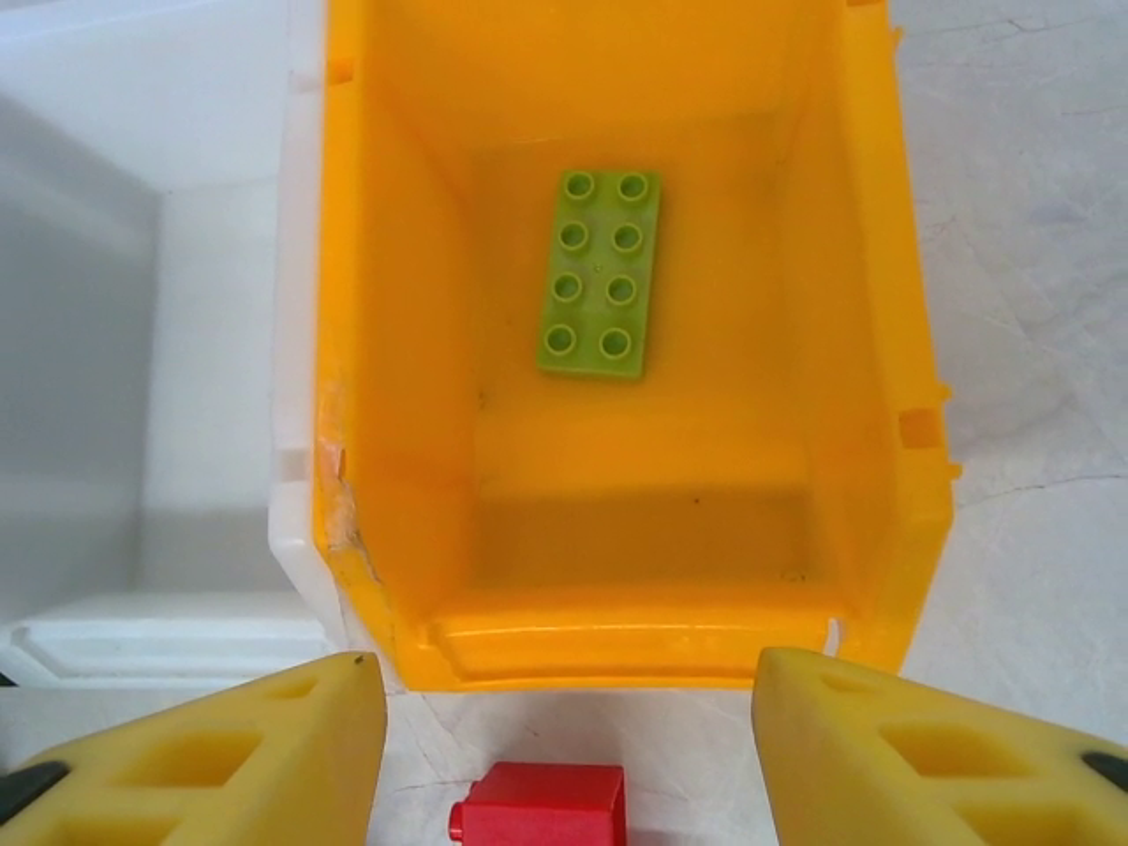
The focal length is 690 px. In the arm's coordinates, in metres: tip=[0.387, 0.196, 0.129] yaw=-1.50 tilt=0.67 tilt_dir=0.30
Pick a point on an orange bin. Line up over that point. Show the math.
Orange bin: pixel (882, 353)
Where the gripper would land: (619, 633)
Offset right in the picture ≈ 0.053 m
Offset up in the picture ≈ 0.052 m
Picture right, in the arm's axes = (cos(yaw), sin(yaw)) = (cos(-1.50), sin(-1.50)) = (0.071, -0.997)
Picture up, in the arm's axes = (-sin(yaw), cos(yaw)) = (0.997, 0.071)
Move = offset right × picture right + offset up × picture up = 0.053 × (0.071, -0.997) + 0.052 × (0.997, 0.071) = (0.056, -0.049) m
Goal = tip + move = (0.387, 0.196) + (0.056, -0.049) = (0.443, 0.147) m
Length of the move = √(0.056² + (-0.049)²) = 0.074 m
Lined up before the move (within 0.02 m)? 0.074 ≥ 0.02, so no
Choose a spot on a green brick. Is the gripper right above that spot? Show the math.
Green brick: pixel (600, 270)
Where the gripper would land: (619, 633)
Offset right in the picture ≈ -0.006 m
Offset up in the picture ≈ 0.101 m
Picture right, in the arm's axes = (cos(yaw), sin(yaw)) = (cos(-1.50), sin(-1.50)) = (0.071, -0.997)
Picture up, in the arm's axes = (-sin(yaw), cos(yaw)) = (0.997, 0.071)
Move = offset right × picture right + offset up × picture up = -0.006 × (0.071, -0.997) + 0.101 × (0.997, 0.071) = (0.100, 0.013) m
Goal = tip + move = (0.387, 0.196) + (0.100, 0.013) = (0.487, 0.209) m
Length of the move = √(0.100² + 0.013²) = 0.101 m
Lined up (within 0.02 m)? 0.101 ≥ 0.02, so no
